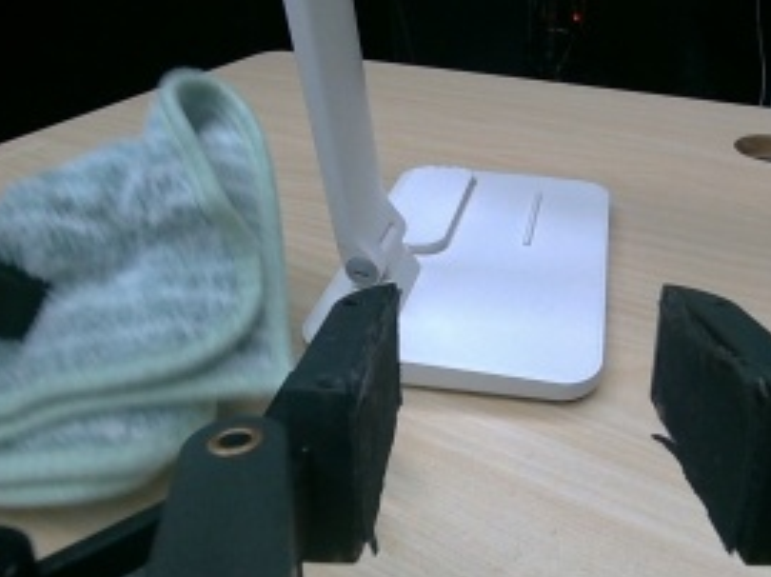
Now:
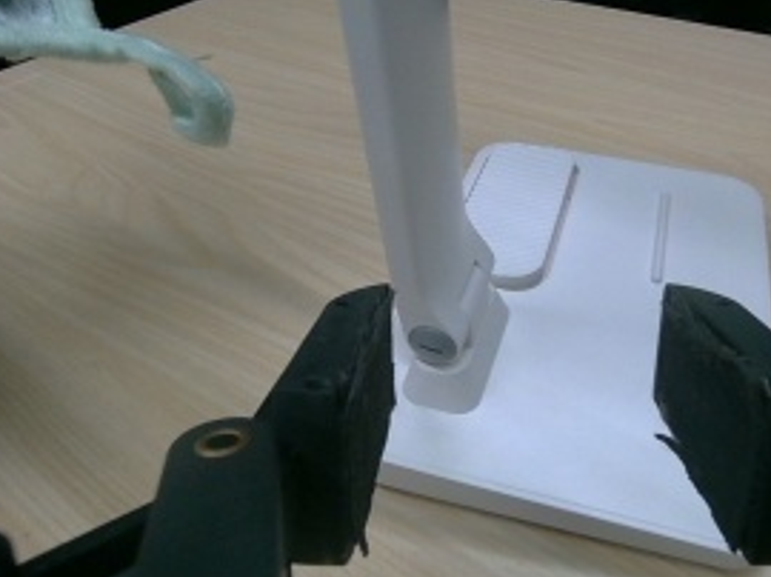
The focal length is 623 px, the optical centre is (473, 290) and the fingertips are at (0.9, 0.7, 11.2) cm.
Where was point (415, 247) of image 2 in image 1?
[348, 207]
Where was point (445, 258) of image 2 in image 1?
[366, 207]
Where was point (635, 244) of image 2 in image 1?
[514, 223]
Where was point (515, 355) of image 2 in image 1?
[425, 292]
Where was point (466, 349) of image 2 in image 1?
[386, 279]
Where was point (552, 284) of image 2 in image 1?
[452, 250]
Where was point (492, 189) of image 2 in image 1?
[410, 194]
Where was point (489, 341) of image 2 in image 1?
[405, 282]
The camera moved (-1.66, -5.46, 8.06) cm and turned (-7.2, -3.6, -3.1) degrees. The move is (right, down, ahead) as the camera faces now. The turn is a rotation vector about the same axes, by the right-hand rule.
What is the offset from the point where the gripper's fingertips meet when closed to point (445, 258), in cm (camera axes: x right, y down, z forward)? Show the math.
Same point in image 1: (366, 207)
Lens distortion: small
With the camera's turn undone = (366, 207) rotated by (7.2, 3.6, 3.1) degrees = (411, 122)
Parallax in y = 122 - 258 = -136 px
Pixels from centre = 122 - 290 = -168 px
Depth = (focal length * move down - pixels from centre * move ahead) / parallax = (623 * (-5.46) - (-168) * 8.06) / (-136) = (-3401.58 - (-1354.08)) / (-136) = -2047.5 / (-136) = 15.1 cm
Right of the camera = (x - centre x) * depth / focal length = (445 - 473) * 15.1 / 623 = -0.7 cm
Down from the camera = (y - centre y) * depth / focal length = (258 - 290) * 15.1 / 623 = -0.8 cm
From the fingertips = (right, down, depth) - fingertips = (-0.7, -0.8, 15.1) - (0.9, 0.7, 11.2) = (-1.6, -1.5, 3.9) cm
Would the fingertips close on that exact spot? no
